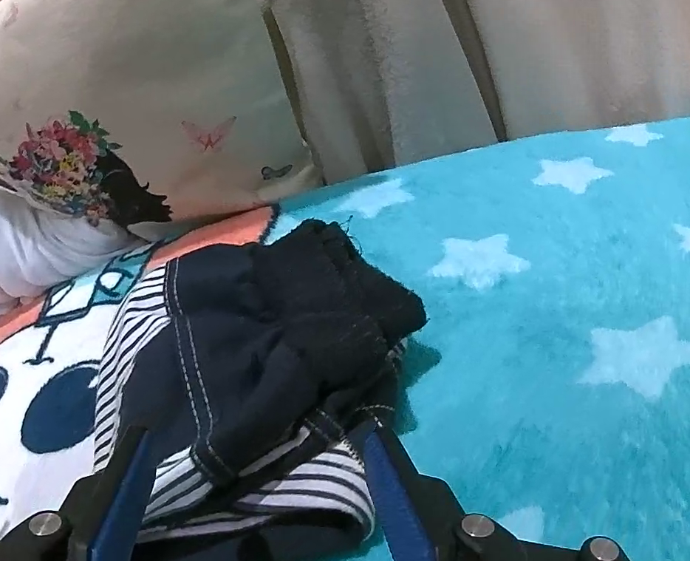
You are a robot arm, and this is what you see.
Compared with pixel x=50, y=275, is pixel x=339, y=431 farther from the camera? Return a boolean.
false
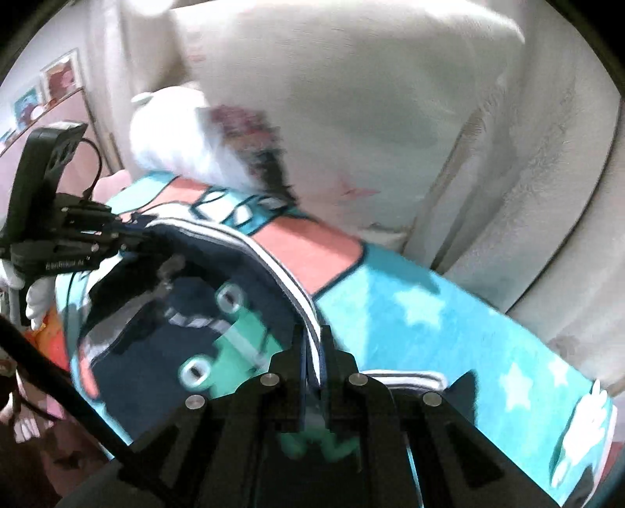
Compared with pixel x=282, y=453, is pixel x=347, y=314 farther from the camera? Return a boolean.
true
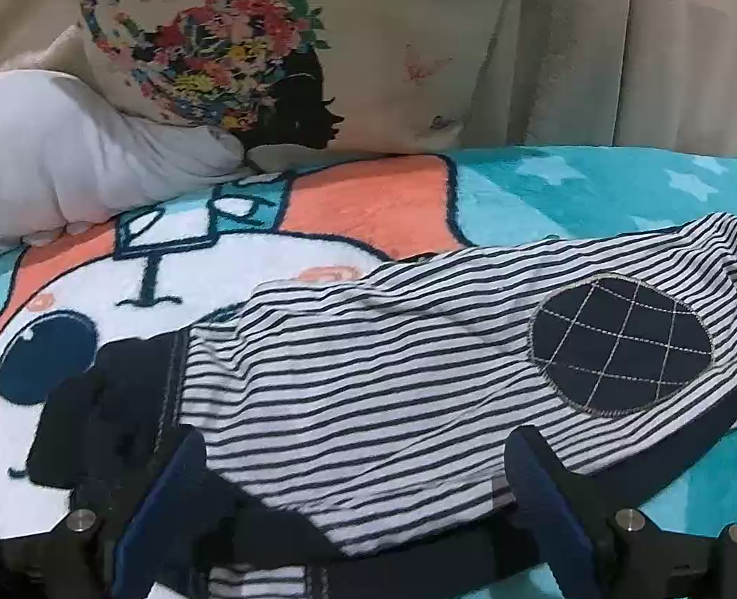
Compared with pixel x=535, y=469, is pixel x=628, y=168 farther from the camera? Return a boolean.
true
